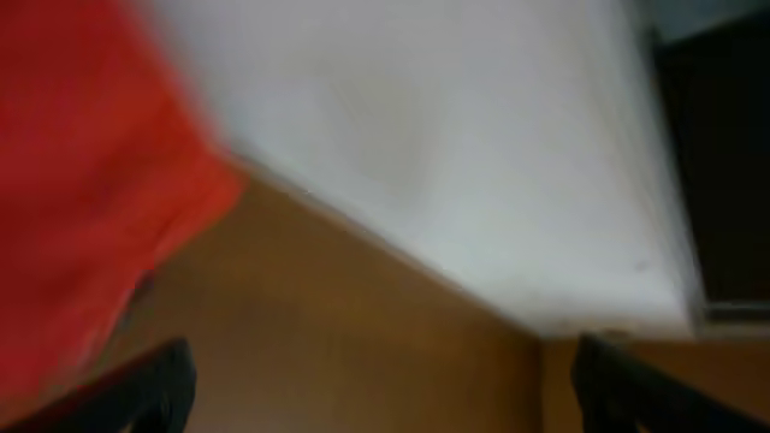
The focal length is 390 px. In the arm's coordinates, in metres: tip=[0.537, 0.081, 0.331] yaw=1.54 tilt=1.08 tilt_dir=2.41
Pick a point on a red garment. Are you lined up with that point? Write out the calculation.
Red garment: at (116, 184)
Where the gripper would land if it went straight down: (93, 336)
Offset right in the image ≈ -0.013 m (measured parallel to the ground, though from here the point appears right of the landing spot)
Offset up in the image ≈ 0.090 m
Image right, in the arm's axes = (cos(yaw), sin(yaw)) = (cos(1.54), sin(1.54)) = (0.031, 1.000)
Image up, in the arm's axes = (-sin(yaw), cos(yaw)) = (-1.000, 0.031)
Move = offset right × image right + offset up × image up = -0.013 × (0.031, 1.000) + 0.090 × (-1.000, 0.031) = (-0.090, -0.010) m
Goal = tip + move = (0.537, 0.081) + (-0.090, -0.010) = (0.447, 0.071) m
Length of the move = √((-0.090)² + (-0.010)²) = 0.091 m
Lined up (within 0.02 m)? 0.091 ≥ 0.02, so no
